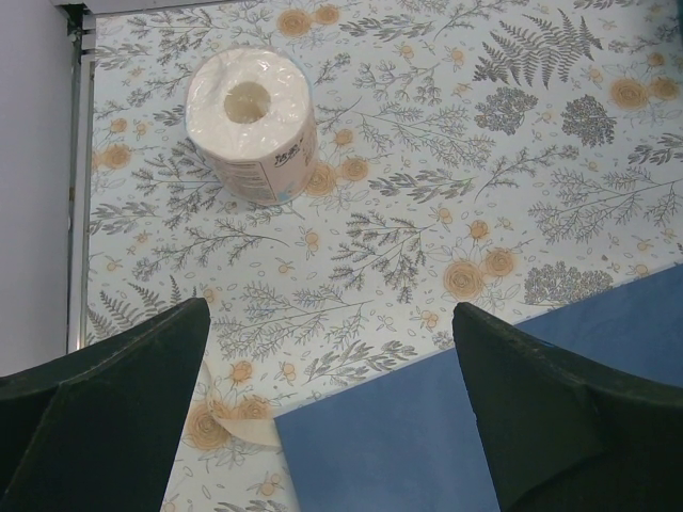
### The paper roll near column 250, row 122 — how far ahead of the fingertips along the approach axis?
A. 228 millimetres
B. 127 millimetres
A

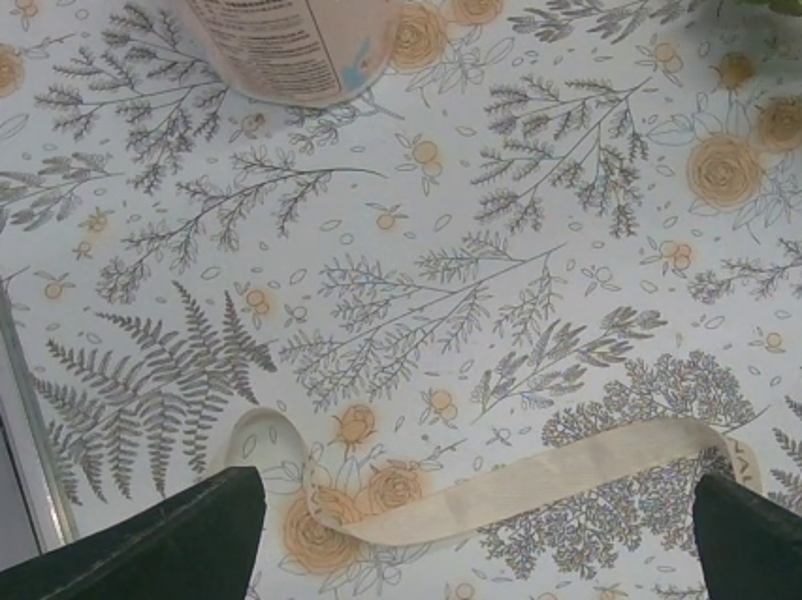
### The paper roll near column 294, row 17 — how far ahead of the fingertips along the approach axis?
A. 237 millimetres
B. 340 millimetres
A

